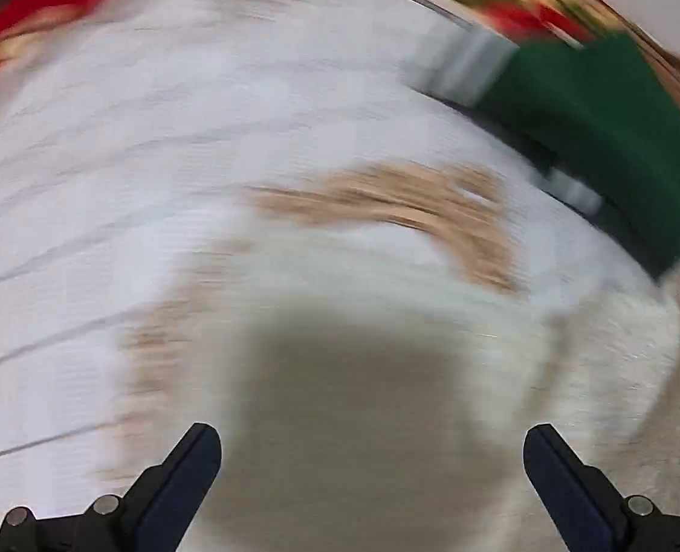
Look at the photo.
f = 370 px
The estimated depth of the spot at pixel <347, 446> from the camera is 20.0cm.
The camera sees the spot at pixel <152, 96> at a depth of 24.9cm.
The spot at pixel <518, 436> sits 21.9cm from the camera.
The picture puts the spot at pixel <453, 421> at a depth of 21.4cm.
